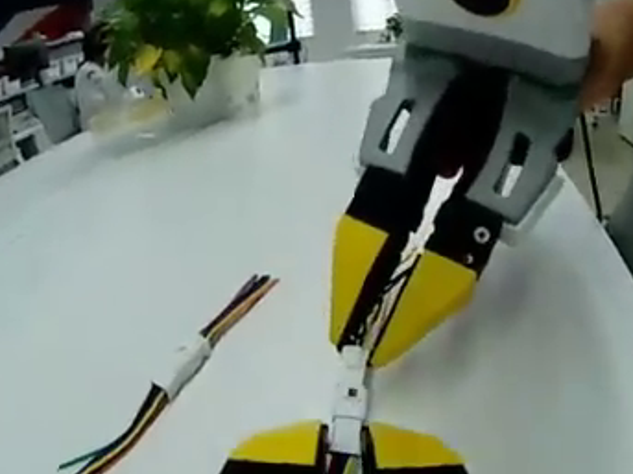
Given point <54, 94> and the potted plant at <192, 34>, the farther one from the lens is point <54, 94>.
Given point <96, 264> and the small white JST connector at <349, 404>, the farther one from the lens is point <96, 264>.
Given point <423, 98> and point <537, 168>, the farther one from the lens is point <423, 98>.
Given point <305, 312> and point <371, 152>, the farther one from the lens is point <305, 312>.
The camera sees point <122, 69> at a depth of 65 centimeters.
